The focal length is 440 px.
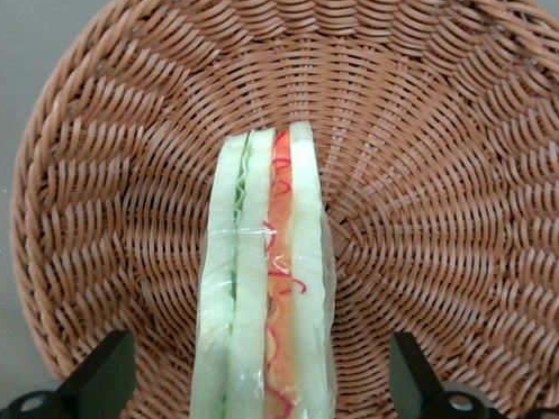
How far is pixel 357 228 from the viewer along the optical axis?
9.59 inches

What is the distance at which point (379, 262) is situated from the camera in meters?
0.245

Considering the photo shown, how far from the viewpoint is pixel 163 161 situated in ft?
0.800

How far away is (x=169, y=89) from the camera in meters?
0.235

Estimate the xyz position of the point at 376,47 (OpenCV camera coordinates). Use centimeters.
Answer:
(5.2, -8.6, 22.7)

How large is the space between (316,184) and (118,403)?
110 millimetres

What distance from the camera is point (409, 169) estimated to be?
23.4 cm

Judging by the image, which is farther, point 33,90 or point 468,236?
point 33,90

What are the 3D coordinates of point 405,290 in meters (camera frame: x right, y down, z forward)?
(0.072, 0.046, 0.247)

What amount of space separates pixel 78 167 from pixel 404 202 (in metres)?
0.172

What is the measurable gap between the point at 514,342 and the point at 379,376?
0.078 m

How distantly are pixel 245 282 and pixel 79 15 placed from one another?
18.7cm

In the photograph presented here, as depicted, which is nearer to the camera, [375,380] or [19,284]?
[19,284]

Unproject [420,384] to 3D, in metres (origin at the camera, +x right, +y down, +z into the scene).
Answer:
(0.037, 0.046, 0.114)

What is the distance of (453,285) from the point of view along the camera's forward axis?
9.51 inches

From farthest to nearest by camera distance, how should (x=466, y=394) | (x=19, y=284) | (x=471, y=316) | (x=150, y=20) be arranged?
(x=471, y=316), (x=19, y=284), (x=150, y=20), (x=466, y=394)

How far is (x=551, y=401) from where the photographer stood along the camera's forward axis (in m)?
0.209

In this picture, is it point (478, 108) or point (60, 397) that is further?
point (478, 108)

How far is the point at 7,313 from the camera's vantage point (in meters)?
0.283

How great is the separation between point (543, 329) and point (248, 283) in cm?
16.0

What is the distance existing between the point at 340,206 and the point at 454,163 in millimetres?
66

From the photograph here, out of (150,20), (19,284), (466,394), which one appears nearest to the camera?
(466,394)

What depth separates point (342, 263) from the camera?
24.8 cm
